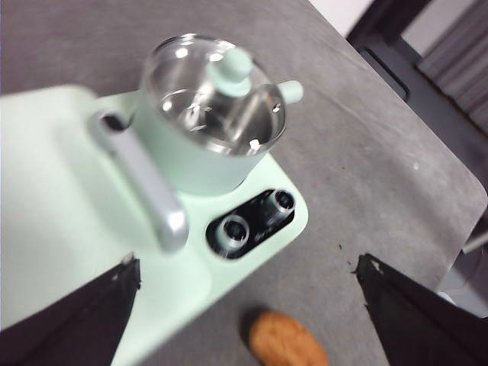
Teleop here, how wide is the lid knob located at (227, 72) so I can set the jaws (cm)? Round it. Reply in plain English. About 4 centimeters across.
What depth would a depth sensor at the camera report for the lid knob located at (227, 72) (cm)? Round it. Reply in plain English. Around 34 centimeters.
